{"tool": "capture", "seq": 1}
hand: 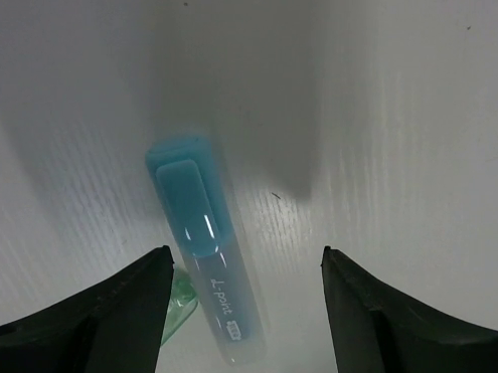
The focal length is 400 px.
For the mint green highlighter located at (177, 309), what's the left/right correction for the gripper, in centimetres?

left by 3.4 centimeters

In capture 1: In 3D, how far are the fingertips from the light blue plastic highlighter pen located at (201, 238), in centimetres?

1.9 centimeters

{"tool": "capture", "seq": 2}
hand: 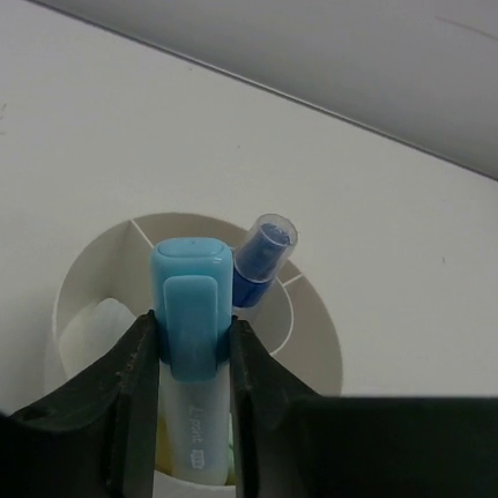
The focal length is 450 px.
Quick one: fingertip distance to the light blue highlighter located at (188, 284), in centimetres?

2.5 centimeters

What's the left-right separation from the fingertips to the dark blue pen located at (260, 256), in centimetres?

right by 2.5 centimeters

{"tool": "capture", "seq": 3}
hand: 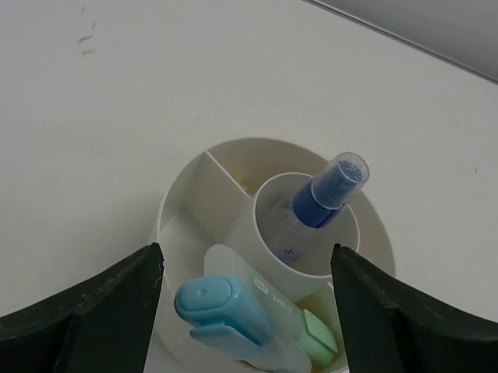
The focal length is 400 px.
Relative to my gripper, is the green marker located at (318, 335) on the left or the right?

right

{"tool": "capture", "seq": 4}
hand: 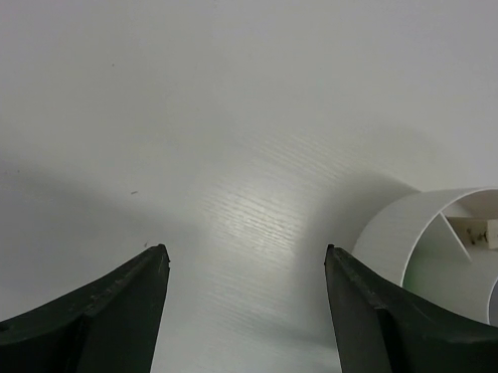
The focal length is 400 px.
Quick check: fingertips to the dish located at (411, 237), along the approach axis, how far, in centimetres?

6.0 centimeters

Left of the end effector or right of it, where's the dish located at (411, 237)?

right

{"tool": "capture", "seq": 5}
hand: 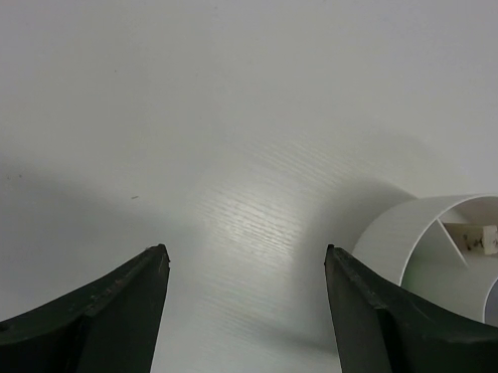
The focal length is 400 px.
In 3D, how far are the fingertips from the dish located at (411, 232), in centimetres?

14.5 centimeters

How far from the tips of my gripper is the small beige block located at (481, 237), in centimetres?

20.2 centimeters

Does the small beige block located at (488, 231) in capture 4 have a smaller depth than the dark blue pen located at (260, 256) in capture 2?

no

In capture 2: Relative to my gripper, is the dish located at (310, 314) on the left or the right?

right

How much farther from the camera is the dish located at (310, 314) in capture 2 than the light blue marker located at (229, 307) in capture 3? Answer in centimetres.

9.5 centimeters

